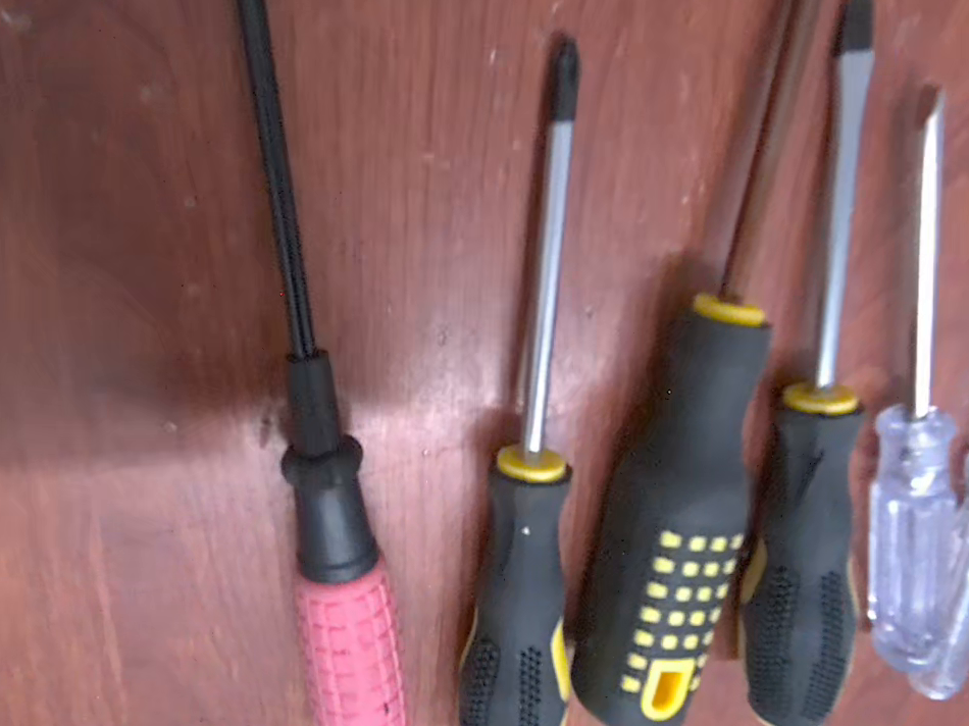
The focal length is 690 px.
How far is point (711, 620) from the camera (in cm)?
15.1
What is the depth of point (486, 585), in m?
0.154
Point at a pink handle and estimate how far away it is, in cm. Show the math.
Position in the image: (346, 613)
Opposite edges: (310, 690), (401, 676)
Span in pixels = sqrt((401 - 310)^2 + (690 - 676)^2) = 92 px
Physical span ≈ 1.9 cm
Depth = focal length * physical span / span in pixels = 690 * 1.9 / 92 = 14.2 cm
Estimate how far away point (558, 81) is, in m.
0.124
